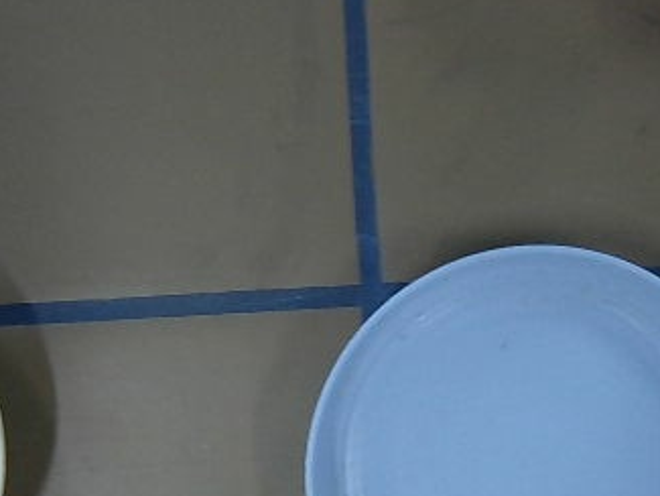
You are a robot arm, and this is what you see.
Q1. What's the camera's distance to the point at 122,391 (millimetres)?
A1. 434 mm

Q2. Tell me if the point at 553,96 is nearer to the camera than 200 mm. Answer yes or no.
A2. no

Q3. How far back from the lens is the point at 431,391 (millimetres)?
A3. 421 mm

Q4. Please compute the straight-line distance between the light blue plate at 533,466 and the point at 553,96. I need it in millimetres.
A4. 167 mm

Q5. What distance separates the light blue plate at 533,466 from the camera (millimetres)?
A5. 422 mm

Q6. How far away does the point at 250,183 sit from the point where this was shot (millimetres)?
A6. 428 mm

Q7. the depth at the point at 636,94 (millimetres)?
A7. 417 mm

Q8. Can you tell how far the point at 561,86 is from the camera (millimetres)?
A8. 419 mm

